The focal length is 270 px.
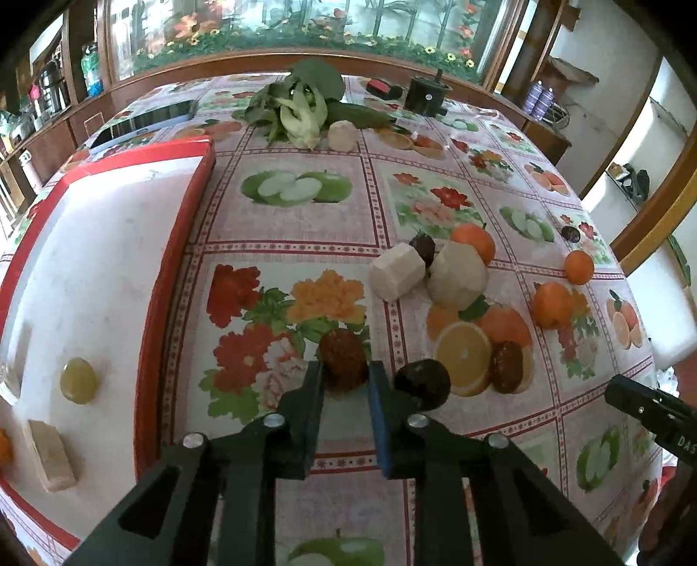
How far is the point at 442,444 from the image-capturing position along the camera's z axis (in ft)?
0.221

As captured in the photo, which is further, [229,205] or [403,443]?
[229,205]

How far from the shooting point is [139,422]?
2.98 inches

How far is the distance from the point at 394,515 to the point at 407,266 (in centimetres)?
13.0

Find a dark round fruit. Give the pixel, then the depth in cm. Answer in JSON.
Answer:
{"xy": [421, 384], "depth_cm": 11.8}

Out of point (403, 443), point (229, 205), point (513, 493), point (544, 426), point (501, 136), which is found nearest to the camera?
point (513, 493)

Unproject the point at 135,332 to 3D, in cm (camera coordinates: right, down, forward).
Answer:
(-11.8, 1.9, 11.7)

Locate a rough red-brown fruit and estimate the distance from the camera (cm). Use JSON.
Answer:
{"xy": [342, 358], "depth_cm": 11.9}

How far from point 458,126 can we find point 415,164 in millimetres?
213

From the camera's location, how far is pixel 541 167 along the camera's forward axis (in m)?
0.317

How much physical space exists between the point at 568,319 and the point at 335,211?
19.5cm

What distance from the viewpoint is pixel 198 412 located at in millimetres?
107

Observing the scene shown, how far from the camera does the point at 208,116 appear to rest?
0.257 metres

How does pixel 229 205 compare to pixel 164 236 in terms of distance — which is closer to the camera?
pixel 164 236

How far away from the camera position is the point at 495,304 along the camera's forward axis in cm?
16.9

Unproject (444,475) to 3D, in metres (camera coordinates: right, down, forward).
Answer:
(0.026, 0.046, 0.055)

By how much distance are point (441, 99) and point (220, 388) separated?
0.466 metres

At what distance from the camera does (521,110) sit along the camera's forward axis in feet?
2.879

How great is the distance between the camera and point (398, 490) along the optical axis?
10.4 centimetres
